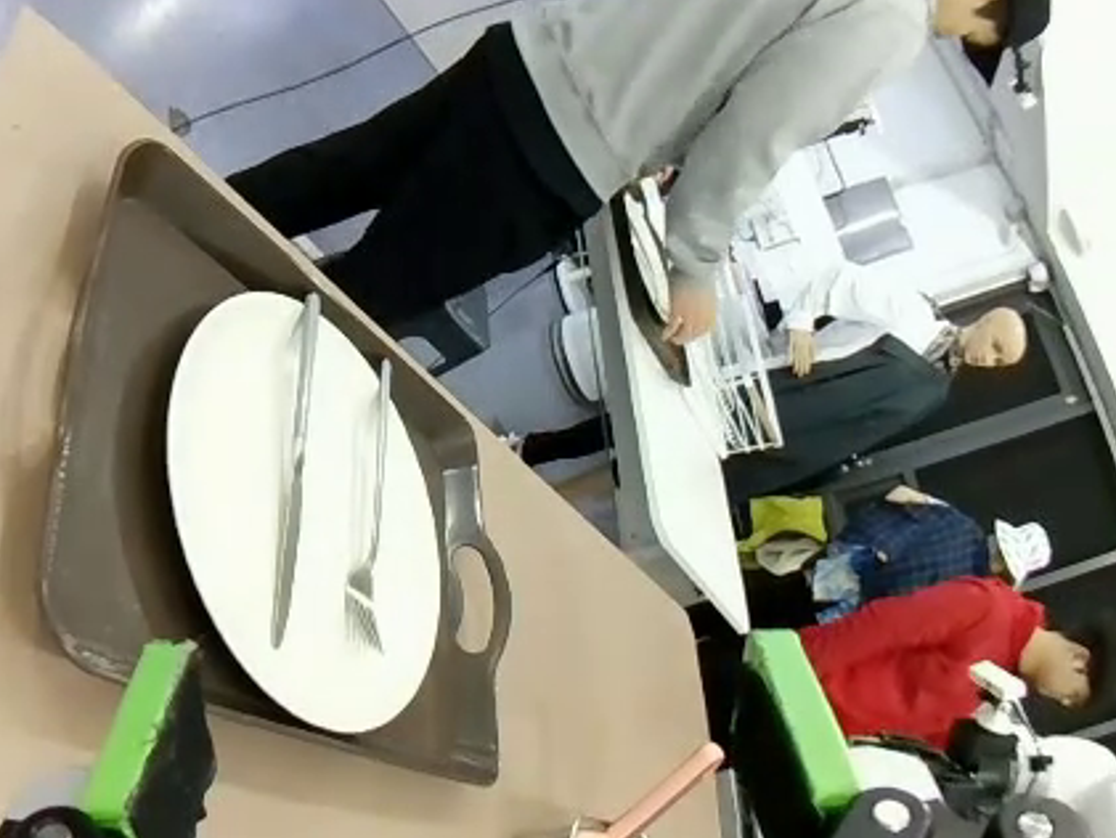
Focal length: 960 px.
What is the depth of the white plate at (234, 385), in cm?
53.4
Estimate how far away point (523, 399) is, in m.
3.21
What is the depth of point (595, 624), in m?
0.95
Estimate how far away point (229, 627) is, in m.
0.44
